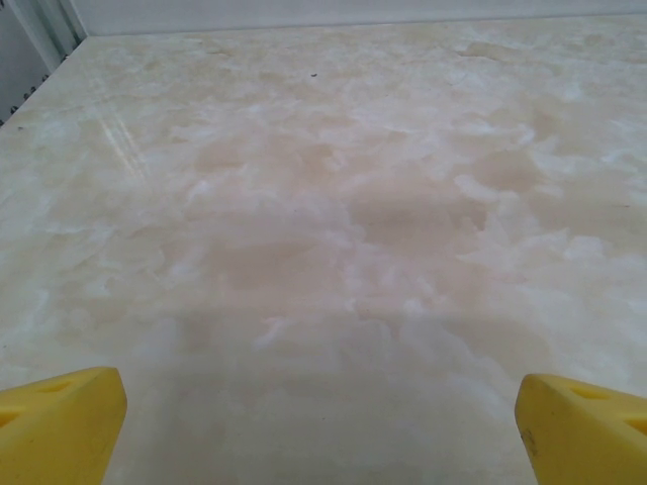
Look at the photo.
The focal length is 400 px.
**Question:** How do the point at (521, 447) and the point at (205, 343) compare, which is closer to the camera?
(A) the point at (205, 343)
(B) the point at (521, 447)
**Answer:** B

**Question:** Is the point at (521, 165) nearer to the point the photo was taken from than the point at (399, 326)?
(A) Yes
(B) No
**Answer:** B

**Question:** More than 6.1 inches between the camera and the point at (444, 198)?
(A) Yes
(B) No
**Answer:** A

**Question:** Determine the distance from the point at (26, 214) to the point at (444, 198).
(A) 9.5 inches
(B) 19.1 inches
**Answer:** A

